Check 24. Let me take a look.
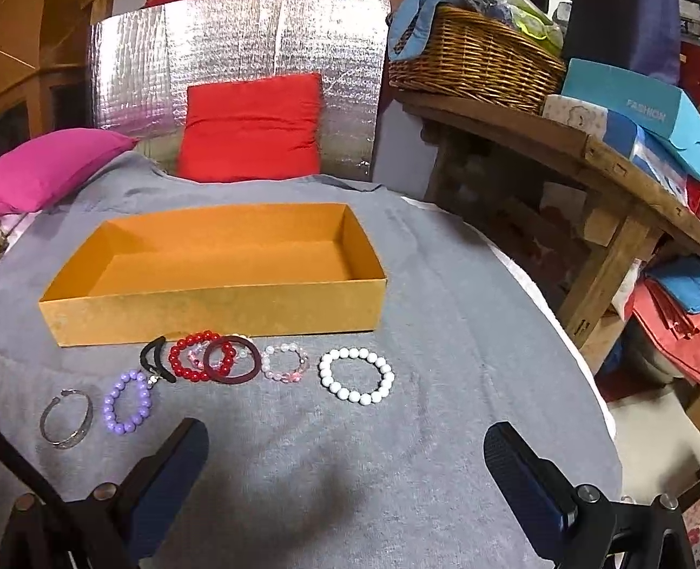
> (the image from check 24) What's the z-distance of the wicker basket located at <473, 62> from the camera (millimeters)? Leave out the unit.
562
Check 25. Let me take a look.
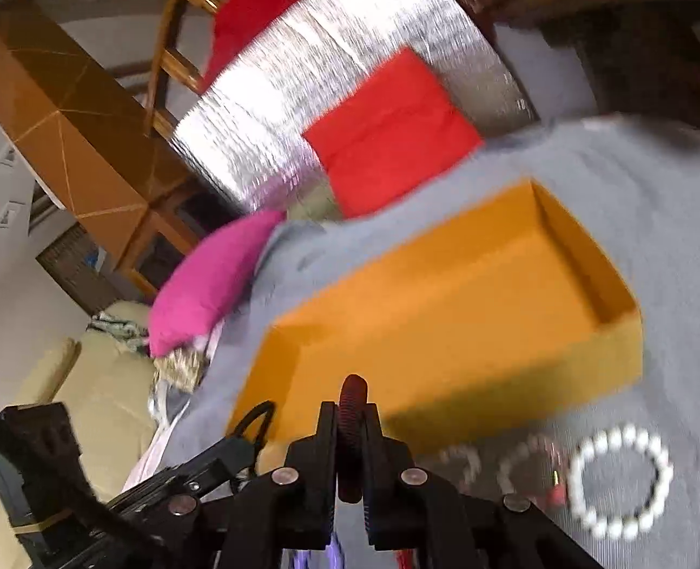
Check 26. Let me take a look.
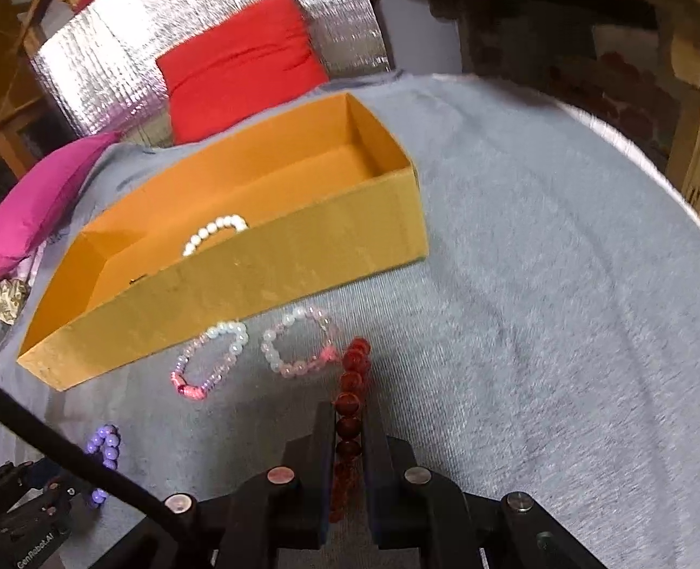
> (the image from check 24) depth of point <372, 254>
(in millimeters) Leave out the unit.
370
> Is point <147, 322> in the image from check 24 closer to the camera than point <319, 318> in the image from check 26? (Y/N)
N
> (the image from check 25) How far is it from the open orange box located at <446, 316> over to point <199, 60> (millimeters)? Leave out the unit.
1224
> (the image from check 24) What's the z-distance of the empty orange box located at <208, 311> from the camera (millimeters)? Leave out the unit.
281
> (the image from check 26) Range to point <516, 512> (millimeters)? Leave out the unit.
56
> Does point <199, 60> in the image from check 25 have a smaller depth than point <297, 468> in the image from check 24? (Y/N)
N
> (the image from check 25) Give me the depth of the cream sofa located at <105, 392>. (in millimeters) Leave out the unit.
778
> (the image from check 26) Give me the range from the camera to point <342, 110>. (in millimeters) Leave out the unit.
307
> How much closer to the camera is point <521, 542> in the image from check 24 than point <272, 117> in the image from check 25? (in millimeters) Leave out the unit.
761
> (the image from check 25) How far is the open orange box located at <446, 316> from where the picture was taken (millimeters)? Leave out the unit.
308
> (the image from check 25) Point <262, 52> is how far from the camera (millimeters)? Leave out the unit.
785
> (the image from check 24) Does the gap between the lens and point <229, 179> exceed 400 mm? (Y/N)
Y
